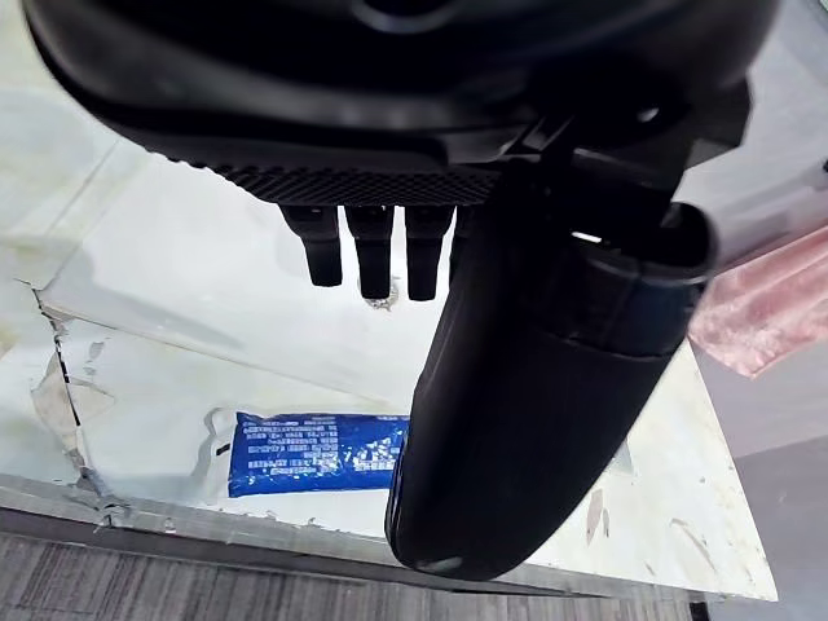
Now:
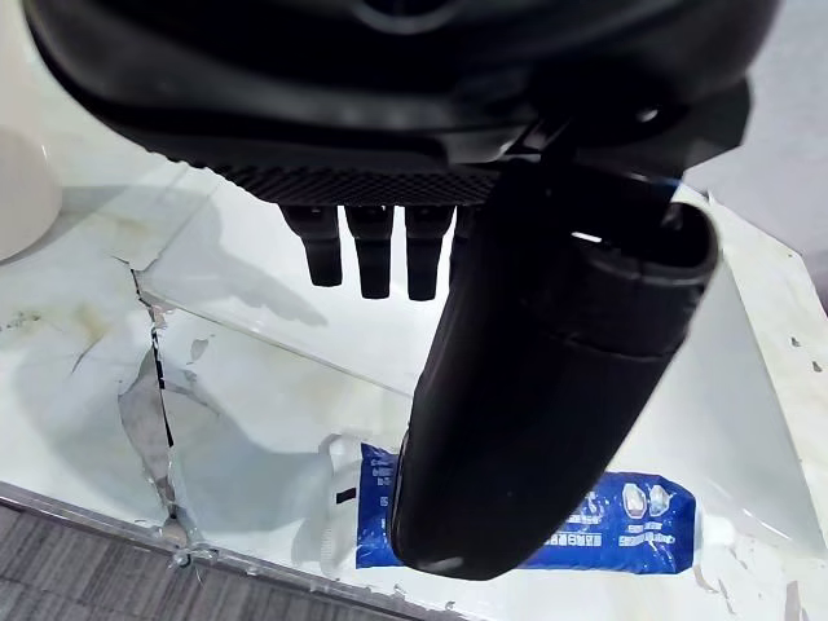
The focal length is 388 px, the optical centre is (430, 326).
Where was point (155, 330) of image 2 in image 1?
[58, 337]
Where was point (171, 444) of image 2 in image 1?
[78, 424]
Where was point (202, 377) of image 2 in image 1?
[100, 371]
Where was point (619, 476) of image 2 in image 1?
hidden
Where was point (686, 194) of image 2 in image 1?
hidden
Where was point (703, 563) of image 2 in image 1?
hidden
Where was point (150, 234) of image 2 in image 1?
[47, 257]
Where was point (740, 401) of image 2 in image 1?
hidden
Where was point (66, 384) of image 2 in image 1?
out of view
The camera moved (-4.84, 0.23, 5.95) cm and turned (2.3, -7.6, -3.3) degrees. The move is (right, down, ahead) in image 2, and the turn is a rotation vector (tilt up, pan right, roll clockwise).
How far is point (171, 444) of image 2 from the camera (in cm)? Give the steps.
In image 1: (78, 424)
Lens distortion: small
Without the rotation = (78, 424) rotated by (-2.3, 7.6, 3.3) degrees = (155, 413)
Disparity in y = 413 − 444 = -31 px
Pixels from centre = 413 − 326 = 87 px
Depth = (focal length × move down − pixels from centre × move ahead) / disparity = (388 × 0.23 − 87 × 5.95) / (-31) = (89.24 − 517.65) / (-31) = -428.41 / (-31) = 13.8 cm
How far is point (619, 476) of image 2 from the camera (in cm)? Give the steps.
In image 1: hidden, so can't triangulate
Depth by eye ≈ 20.2 cm
